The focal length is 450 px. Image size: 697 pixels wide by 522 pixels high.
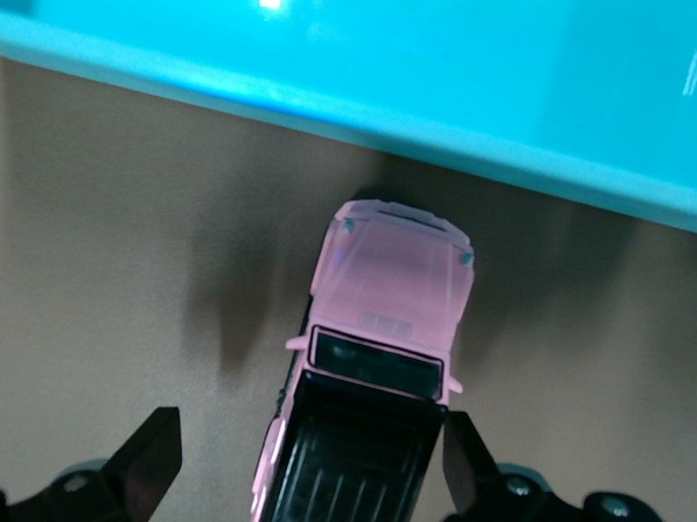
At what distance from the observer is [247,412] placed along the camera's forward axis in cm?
15.7

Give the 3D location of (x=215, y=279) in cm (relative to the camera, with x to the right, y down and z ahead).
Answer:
(-4.4, 0.6, 15.0)

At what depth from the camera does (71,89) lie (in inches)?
5.51

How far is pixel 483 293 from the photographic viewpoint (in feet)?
0.503

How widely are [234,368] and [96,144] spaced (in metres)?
0.087

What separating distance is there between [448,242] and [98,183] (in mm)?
113

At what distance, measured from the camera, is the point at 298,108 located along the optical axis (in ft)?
0.351

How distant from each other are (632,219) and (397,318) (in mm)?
91

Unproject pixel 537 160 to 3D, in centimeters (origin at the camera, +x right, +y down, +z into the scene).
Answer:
(4.7, -2.5, 11.1)

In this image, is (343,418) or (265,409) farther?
(265,409)

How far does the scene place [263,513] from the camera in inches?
5.10

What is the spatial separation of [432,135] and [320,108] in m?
0.028

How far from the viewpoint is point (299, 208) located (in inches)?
5.78

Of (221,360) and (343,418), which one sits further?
(221,360)

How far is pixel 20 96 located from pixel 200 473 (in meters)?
0.140

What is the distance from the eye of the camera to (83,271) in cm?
14.8

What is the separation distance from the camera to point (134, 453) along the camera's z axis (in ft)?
0.398

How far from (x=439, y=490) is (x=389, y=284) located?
0.313 ft

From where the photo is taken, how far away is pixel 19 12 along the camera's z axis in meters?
0.130

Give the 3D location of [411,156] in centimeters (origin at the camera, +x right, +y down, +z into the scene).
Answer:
(2.0, -3.3, 14.0)
